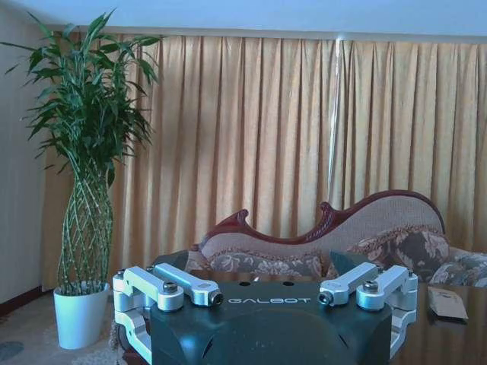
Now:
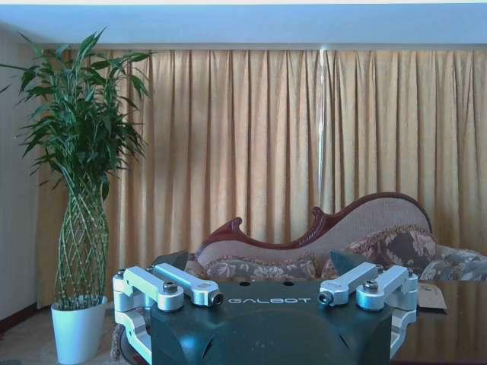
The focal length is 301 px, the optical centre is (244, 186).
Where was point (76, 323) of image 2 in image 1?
[78, 309]
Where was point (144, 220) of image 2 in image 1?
[149, 208]
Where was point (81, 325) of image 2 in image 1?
[83, 311]
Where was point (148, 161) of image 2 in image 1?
[155, 149]
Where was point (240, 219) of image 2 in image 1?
[246, 211]
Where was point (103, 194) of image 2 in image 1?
[109, 180]
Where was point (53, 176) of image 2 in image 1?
[59, 160]
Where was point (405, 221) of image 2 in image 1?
[417, 221]
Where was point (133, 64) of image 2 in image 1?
[143, 48]
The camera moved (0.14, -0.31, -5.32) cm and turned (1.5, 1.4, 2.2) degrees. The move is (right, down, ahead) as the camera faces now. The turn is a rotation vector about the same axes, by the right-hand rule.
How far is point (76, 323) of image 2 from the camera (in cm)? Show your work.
Same point in image 1: (78, 309)
Lens distortion: small
With the camera's turn undone = (78, 309) rotated by (-1.5, -1.4, -2.2) degrees = (71, 327)
Shift in x = 71 - 76 = -5 px, too small to triangulate
Depth: about 184.8 cm
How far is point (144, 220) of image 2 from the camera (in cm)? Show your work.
Same point in image 1: (149, 208)
Lens distortion: small
With the camera's turn undone = (149, 208) rotated by (-1.5, -1.4, -2.2) degrees = (142, 220)
Shift in x = 142 - 144 = -2 px, too small to triangulate
Depth: about 266.4 cm
